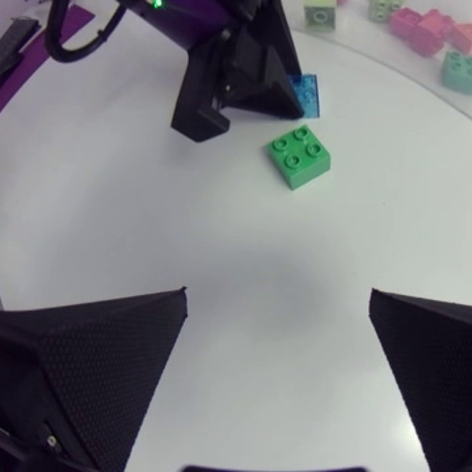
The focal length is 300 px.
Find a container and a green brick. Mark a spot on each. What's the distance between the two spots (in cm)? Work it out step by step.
Container: at (464, 45), depth ≈ 22.6 cm
Green brick: at (300, 156), depth ≈ 19.3 cm
Difference across the image ≈ 22.6 cm
Depth difference = 22.6 - 19.3 = 3.3 cm
Distance = √(difference across the image² + depth difference²) = √(22.6² + 3.3²) = 22.8 cm
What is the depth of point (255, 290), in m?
0.186
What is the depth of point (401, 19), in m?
0.228
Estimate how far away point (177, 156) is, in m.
0.229
